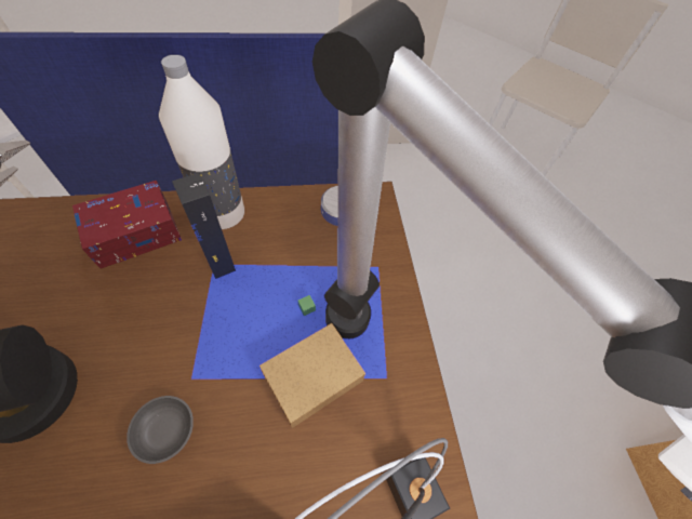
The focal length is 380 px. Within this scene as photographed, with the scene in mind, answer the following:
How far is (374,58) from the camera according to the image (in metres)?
0.246

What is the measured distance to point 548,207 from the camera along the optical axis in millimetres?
247

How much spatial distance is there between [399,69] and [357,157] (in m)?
0.088

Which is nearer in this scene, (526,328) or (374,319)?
(374,319)

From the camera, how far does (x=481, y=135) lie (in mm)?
252

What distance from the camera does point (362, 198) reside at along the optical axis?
14.74 inches

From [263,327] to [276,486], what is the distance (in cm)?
23.4

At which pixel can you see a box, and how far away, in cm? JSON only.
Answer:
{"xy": [125, 224], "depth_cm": 65.6}

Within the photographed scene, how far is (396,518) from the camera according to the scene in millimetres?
508

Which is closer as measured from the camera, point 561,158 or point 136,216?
point 136,216

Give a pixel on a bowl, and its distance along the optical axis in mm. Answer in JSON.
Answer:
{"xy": [160, 429], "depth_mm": 543}

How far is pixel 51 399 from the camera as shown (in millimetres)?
527

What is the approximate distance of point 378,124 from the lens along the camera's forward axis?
0.307 meters

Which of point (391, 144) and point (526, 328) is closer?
point (526, 328)

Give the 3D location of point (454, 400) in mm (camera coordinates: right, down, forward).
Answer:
(433, 562, 1514)

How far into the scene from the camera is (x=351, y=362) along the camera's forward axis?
57.3 cm

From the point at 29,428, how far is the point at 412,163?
6.751 feet

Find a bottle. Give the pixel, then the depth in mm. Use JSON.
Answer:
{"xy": [200, 140], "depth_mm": 565}

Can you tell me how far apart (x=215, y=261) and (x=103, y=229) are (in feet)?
0.658

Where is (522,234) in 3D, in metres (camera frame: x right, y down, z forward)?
(0.119, -0.017, 0.257)
